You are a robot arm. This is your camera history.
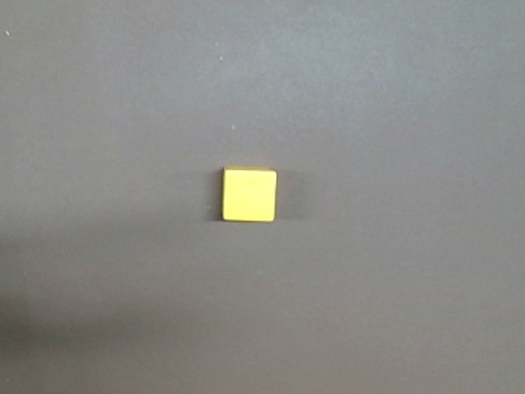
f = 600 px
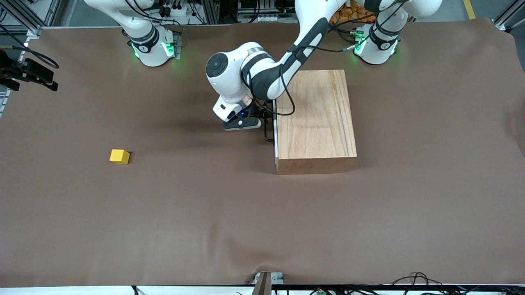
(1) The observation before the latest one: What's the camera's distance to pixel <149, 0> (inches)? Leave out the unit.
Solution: 23.8
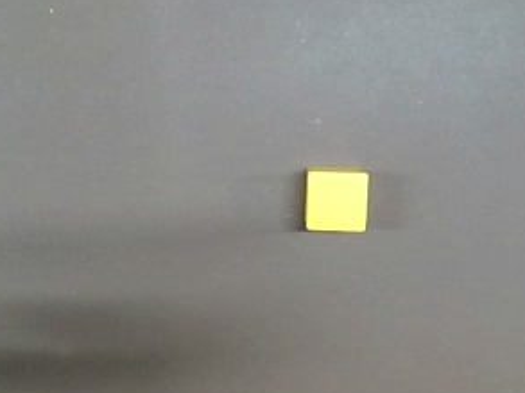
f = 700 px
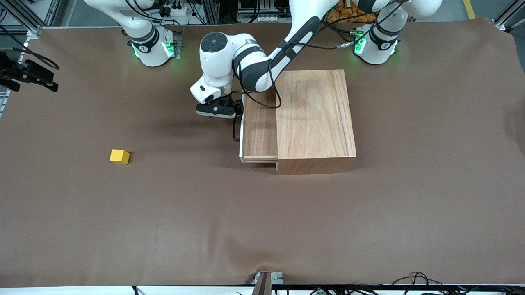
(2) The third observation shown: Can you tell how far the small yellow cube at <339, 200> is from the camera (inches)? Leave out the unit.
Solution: 23.4
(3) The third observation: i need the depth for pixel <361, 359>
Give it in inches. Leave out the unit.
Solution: 25.3
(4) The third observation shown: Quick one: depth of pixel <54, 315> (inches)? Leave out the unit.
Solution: 25.7
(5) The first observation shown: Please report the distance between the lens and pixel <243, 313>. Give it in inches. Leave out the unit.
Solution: 25.6
